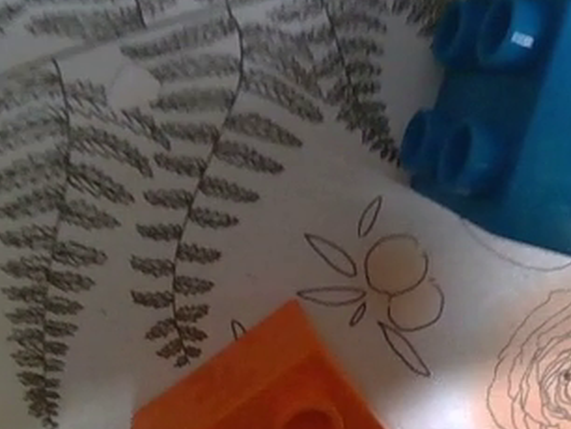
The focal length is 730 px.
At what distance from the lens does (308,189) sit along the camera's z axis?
11.2 cm

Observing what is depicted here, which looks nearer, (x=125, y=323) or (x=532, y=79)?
(x=532, y=79)

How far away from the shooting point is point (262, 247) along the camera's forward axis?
4.42 inches

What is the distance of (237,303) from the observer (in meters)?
0.11

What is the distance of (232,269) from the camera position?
112 mm

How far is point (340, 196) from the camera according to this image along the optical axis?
0.11 m

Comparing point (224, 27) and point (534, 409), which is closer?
point (224, 27)

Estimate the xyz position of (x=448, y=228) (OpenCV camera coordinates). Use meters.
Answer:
(0.027, 0.002, 0.117)

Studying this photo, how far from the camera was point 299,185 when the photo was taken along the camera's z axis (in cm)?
11.1

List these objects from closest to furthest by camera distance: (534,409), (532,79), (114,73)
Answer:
(532,79), (114,73), (534,409)

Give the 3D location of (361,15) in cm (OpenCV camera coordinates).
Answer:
(1.1, -2.9, 10.7)

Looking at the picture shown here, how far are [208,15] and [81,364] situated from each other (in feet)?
0.18

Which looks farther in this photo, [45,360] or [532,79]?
[45,360]

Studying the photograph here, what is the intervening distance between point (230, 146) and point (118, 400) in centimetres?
4.3

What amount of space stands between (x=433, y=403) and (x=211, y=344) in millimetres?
40

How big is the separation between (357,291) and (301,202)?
0.058 feet

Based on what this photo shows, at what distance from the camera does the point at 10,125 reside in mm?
103

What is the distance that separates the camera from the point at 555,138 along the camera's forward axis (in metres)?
0.08

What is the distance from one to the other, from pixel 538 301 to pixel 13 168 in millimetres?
86

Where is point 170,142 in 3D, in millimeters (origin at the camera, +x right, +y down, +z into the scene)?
(-16, -10, 107)

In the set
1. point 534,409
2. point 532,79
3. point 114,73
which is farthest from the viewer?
point 534,409

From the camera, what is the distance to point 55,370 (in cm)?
11.2
